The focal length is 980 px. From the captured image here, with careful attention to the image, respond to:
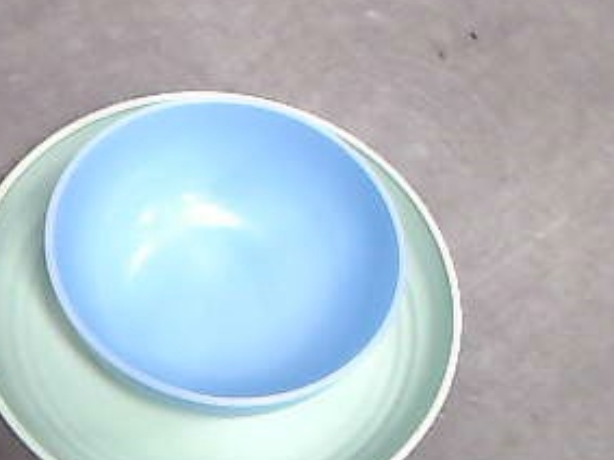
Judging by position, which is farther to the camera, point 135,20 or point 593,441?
point 135,20

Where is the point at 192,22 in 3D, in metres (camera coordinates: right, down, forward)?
(-0.057, -0.103, 0.506)

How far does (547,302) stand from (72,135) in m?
0.225

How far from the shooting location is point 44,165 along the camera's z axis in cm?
42.2

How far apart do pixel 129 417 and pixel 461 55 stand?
262 millimetres

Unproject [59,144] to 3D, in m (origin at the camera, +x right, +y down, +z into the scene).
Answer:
(-0.106, -0.036, 0.427)

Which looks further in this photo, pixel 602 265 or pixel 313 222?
pixel 602 265

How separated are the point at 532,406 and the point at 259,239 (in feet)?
0.458

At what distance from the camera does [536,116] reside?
0.508 meters

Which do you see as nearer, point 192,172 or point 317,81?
point 192,172

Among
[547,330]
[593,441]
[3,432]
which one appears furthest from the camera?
[547,330]

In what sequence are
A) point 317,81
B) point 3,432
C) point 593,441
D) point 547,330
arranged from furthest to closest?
point 317,81
point 547,330
point 593,441
point 3,432

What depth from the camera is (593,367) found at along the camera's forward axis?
0.436 m

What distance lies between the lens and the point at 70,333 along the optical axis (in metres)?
0.407

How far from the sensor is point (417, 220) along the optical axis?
0.439 m

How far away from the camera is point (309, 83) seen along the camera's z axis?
0.496m

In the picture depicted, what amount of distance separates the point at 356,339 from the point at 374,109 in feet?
0.472

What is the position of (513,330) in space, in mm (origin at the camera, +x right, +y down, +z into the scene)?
(93, 45, 440)

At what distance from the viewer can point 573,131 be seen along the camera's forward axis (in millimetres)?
507

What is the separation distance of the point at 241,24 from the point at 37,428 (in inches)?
9.46

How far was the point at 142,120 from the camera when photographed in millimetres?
410

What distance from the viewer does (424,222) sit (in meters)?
0.436

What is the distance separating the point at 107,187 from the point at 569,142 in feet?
0.768
